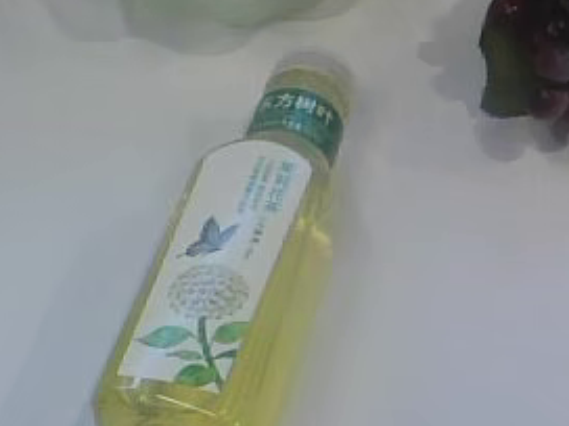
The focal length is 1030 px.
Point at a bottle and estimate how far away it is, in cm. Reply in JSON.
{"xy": [195, 383], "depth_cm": 34.5}
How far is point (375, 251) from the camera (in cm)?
44.9
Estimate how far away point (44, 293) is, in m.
0.452
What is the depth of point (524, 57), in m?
0.446
